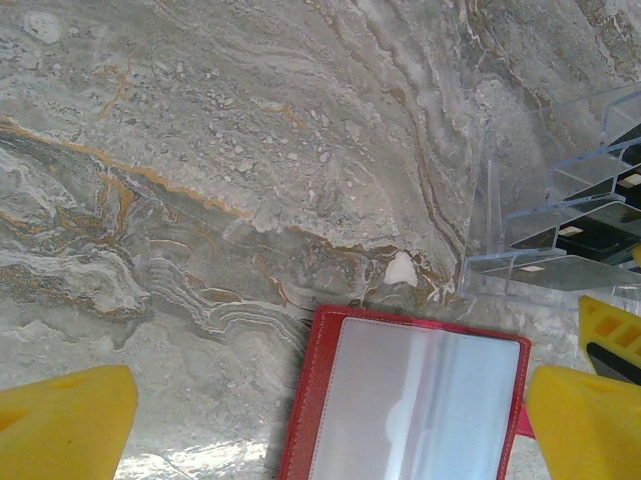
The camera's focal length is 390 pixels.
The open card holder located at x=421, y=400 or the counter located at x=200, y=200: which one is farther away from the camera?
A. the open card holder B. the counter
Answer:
A.
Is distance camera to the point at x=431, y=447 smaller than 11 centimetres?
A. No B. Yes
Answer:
A.
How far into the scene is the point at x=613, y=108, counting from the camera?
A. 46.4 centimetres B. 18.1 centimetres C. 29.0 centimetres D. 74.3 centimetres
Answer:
C.
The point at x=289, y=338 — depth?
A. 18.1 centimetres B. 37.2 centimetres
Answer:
A.
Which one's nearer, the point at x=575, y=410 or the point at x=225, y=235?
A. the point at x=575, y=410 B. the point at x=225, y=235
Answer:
A.
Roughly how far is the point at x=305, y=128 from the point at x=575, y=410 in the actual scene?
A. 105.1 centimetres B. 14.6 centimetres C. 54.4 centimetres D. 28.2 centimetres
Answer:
B.
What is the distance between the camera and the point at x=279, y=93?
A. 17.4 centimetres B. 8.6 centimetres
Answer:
A.
